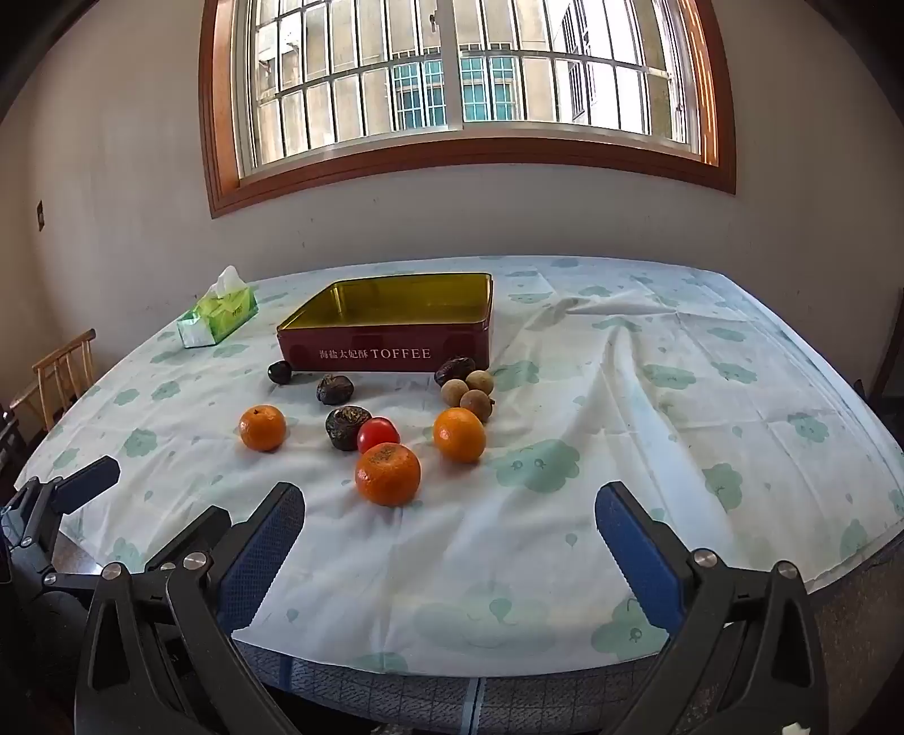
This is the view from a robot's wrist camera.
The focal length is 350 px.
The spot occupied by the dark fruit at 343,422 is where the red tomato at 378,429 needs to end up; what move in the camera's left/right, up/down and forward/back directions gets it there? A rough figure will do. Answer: left: 30 mm / up: 3 mm / forward: 15 mm
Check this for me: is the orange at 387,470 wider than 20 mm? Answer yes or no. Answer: yes
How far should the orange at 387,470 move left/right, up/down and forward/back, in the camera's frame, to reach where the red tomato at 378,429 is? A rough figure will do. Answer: left: 13 mm / up: 20 mm / forward: 37 mm
